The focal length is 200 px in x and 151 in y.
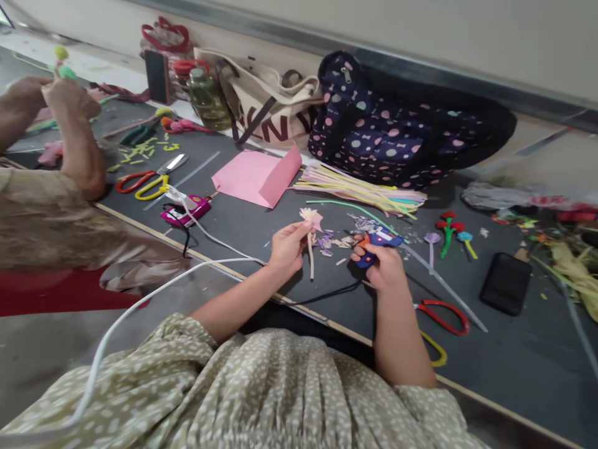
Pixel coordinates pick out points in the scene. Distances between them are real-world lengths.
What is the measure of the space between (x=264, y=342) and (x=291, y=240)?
0.638ft

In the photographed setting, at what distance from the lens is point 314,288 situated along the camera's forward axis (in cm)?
40.1

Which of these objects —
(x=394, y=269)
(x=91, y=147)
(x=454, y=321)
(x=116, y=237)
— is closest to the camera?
(x=394, y=269)

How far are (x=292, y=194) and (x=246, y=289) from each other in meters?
0.32

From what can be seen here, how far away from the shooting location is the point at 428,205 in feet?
1.72

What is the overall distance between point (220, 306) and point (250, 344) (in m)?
0.09

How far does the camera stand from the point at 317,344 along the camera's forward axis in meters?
0.34

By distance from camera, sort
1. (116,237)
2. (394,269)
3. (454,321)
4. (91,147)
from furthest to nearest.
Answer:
(116,237) > (91,147) > (454,321) > (394,269)

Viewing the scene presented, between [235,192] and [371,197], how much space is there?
34.3 cm

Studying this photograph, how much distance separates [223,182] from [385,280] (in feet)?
1.59

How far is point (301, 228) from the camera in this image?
0.36 m

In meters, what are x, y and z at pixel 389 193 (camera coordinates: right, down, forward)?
(0.225, -0.104, 0.486)

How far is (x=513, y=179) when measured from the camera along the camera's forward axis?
47.6 cm

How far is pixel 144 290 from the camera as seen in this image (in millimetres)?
1015

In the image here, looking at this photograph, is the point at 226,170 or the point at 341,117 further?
the point at 226,170

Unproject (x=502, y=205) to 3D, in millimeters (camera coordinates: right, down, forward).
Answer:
(507, -64, 480)

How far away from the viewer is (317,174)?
492mm

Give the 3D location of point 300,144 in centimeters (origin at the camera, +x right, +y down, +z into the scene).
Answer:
(0.5, -32.1, 59.1)

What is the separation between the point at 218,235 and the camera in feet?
1.50

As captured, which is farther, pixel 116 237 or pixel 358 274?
pixel 116 237

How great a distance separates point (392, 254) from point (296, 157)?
38.4 cm

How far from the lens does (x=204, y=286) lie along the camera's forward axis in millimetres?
1067
